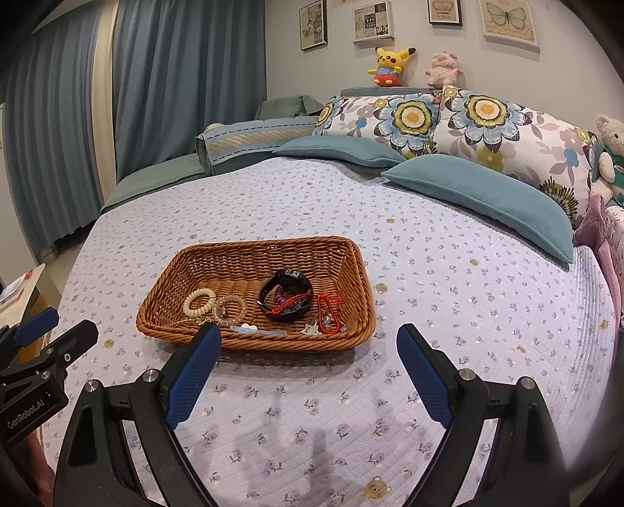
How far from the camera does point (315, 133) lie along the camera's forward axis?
3.885ft

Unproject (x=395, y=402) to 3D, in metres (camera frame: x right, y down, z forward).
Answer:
(0.085, 0.144, 0.200)

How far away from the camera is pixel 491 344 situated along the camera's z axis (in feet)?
0.771

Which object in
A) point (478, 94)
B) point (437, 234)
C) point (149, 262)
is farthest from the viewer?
point (478, 94)

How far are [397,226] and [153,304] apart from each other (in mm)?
501

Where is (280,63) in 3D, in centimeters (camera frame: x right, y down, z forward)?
(-28.9, -183.5, 167.3)

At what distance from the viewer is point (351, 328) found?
0.257m

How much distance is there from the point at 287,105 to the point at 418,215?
164.5 centimetres

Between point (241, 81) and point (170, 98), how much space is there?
0.729 m

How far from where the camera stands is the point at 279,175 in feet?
2.754

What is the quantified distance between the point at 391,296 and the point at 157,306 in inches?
12.99

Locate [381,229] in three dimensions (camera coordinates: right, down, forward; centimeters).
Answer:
(15.9, -7.0, 52.3)

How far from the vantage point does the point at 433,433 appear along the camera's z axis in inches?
6.38

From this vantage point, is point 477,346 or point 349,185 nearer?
point 477,346

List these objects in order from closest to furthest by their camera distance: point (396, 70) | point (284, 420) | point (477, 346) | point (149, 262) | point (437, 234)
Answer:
point (284, 420)
point (477, 346)
point (149, 262)
point (437, 234)
point (396, 70)

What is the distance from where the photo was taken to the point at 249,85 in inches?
74.21

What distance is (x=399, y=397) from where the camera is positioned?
205 millimetres

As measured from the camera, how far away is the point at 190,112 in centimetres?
172.1

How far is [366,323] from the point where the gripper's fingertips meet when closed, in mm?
111

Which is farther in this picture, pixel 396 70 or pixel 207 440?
pixel 396 70

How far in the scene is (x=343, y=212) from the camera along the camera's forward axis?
60.7 centimetres

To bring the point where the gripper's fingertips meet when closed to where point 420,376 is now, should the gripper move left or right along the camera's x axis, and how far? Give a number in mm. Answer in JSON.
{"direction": "right", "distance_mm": 45}

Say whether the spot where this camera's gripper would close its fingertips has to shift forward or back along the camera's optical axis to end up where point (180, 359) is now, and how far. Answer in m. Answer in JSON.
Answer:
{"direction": "back", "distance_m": 0.051}

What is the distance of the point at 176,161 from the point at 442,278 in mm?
2011

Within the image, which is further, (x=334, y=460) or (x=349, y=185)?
(x=349, y=185)

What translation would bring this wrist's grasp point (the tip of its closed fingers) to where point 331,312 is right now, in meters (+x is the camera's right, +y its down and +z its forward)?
(0.024, 0.028, 0.163)

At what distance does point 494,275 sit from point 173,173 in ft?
5.379
